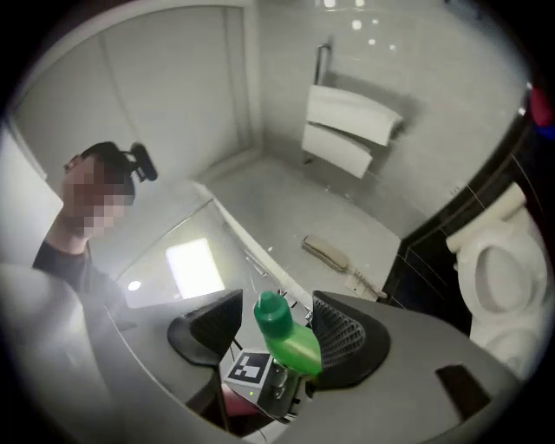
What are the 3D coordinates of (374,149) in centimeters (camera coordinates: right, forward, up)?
(42.4, 46.6, 33.2)

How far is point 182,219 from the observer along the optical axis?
73.4cm

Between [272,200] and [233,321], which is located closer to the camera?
[233,321]

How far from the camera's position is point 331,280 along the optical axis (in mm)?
503

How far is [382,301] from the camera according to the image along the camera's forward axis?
43.9cm

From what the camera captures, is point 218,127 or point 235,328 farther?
point 218,127

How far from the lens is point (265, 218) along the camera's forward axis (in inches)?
26.60

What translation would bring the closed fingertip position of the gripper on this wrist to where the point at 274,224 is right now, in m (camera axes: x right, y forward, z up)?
(-0.018, 0.549, 0.049)

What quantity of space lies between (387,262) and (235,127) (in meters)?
1.264

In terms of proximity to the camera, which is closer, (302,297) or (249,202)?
(302,297)

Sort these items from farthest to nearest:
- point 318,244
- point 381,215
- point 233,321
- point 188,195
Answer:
point 188,195, point 381,215, point 318,244, point 233,321

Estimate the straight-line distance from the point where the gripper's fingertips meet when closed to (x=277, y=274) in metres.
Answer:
0.628

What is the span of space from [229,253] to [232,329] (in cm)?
114.0

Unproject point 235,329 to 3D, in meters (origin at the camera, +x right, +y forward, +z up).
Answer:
(-0.032, 0.077, -0.078)

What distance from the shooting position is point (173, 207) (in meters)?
0.826

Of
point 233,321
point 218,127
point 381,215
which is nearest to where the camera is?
point 233,321

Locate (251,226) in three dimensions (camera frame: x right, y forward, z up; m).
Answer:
(-0.138, 0.645, -0.017)

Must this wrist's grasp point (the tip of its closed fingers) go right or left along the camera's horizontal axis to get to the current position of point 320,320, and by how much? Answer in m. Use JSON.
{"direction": "right", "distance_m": 0.035}

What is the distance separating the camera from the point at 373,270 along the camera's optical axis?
0.520 meters

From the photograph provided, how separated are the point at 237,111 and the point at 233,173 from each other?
44.7 centimetres

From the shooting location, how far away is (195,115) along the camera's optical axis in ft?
1.862

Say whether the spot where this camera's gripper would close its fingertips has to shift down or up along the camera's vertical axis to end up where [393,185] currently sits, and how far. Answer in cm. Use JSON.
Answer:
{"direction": "up", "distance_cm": 23.4}

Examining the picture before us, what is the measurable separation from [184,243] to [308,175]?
95.9 centimetres

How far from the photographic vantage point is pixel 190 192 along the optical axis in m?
0.872

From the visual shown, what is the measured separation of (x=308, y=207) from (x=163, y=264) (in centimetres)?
141.2

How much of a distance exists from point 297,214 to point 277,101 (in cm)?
72.4

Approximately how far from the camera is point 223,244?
3.812 ft
